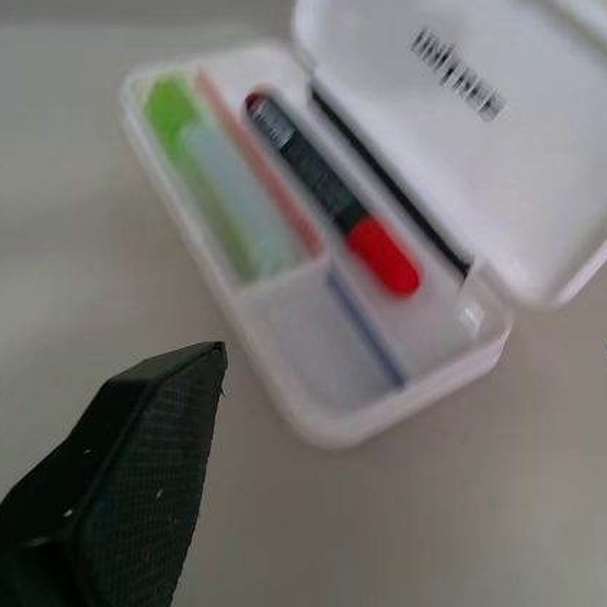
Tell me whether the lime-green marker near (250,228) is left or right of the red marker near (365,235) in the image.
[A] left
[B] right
[A]
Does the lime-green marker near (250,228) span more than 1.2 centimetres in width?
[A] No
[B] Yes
[B]
